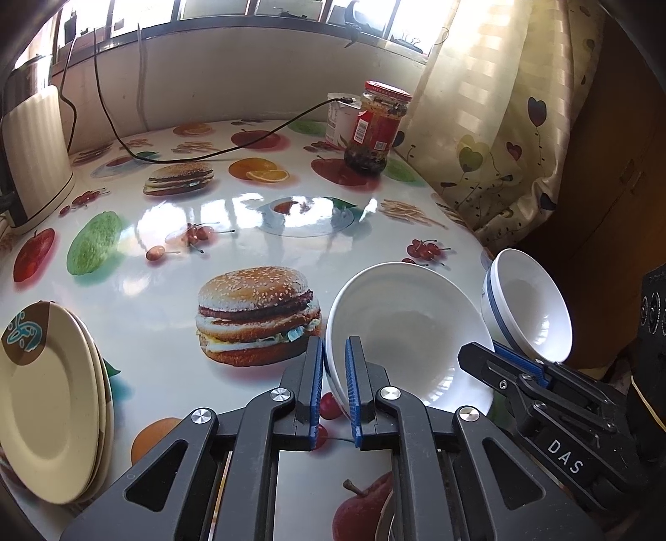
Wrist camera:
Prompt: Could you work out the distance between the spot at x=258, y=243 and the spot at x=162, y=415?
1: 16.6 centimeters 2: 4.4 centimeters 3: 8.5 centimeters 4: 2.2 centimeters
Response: 1

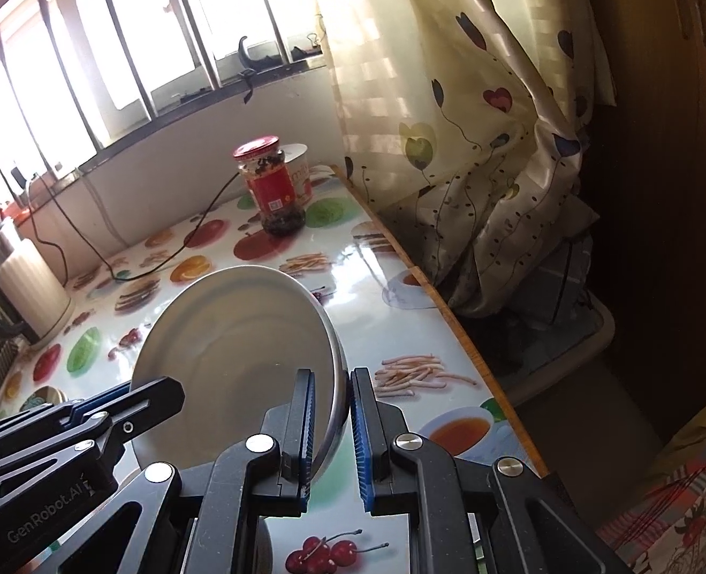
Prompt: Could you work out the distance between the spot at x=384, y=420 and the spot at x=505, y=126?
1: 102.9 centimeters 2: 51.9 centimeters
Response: 2

